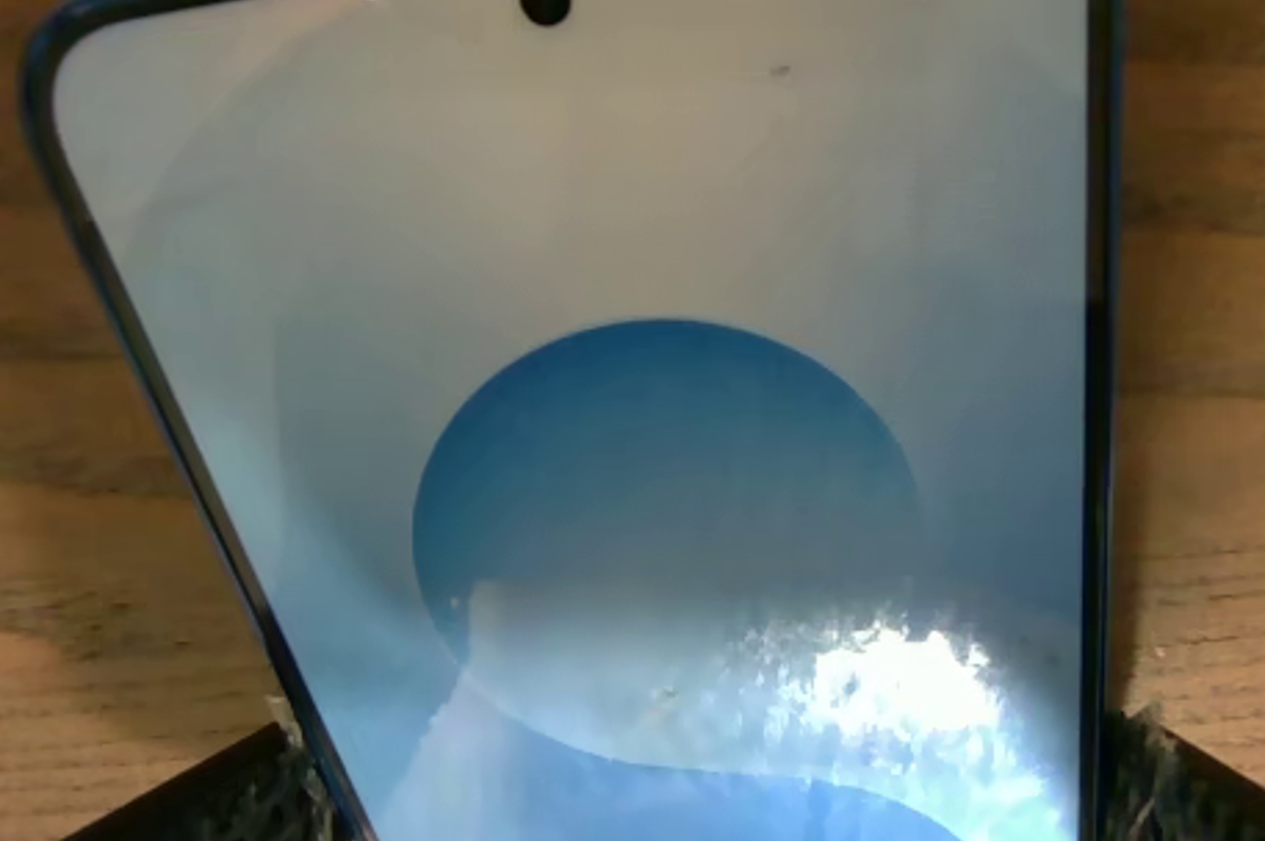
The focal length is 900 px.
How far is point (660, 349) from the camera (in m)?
0.076
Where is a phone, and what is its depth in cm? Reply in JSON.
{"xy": [596, 244], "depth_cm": 7.3}
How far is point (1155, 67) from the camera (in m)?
0.070
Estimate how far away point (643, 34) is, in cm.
6.7
